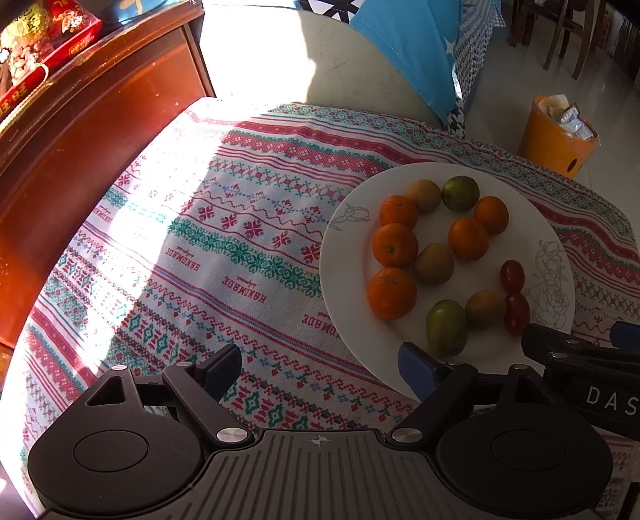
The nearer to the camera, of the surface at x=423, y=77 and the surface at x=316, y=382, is the surface at x=316, y=382.
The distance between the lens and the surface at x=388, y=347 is 180 millimeters.
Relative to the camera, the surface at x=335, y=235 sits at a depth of 219 millimeters.
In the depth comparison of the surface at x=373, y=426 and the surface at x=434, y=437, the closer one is the surface at x=434, y=437.
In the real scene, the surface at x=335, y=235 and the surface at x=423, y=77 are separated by 191 millimeters, point to point.
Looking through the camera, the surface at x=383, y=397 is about 174 millimeters away.
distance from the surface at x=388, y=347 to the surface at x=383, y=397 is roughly 32 millimeters
